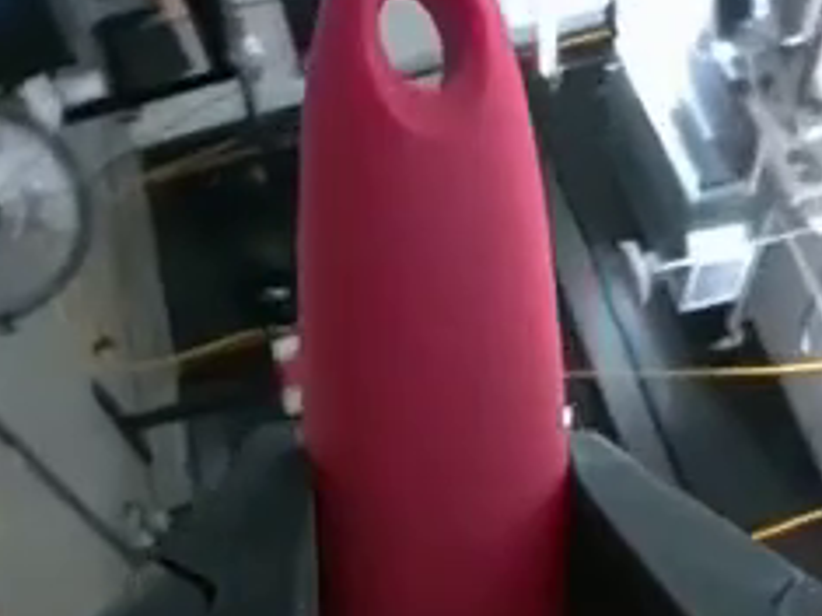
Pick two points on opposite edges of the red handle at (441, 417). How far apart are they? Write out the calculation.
Real size ~ 2.3 cm
Edges: (302, 428), (564, 408)
Size in pixels = sqrt((564 - 302)**2 + (428 - 408)**2) = 263 px
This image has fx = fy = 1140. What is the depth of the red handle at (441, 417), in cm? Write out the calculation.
Distance = focal length * real size / size in pixels = 1140 * 2.3 / 263 = 10.0 cm
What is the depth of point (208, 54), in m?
4.408
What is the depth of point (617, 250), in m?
5.393
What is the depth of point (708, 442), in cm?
494.2
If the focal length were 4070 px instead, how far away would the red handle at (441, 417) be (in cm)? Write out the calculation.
Distance = focal length * real size / size in pixels = 4070 * 2.3 / 263 = 35.6 cm
